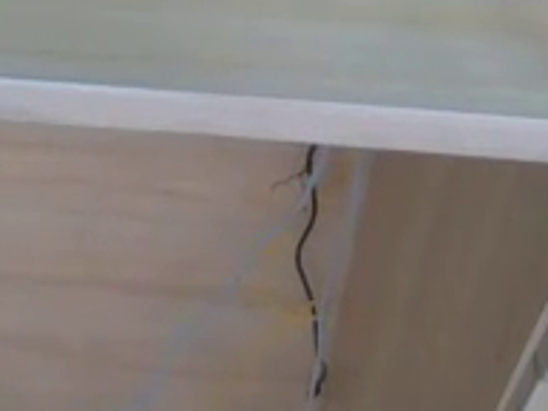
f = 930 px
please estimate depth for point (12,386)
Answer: Estimated at 118.2 centimeters.
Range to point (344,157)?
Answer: 91.5 centimeters.
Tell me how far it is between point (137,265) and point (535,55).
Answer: 72.1 centimeters
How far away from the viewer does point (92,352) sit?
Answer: 112.9 centimeters, roughly.
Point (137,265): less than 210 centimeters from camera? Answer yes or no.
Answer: Yes.
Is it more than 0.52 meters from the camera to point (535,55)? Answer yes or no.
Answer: No.
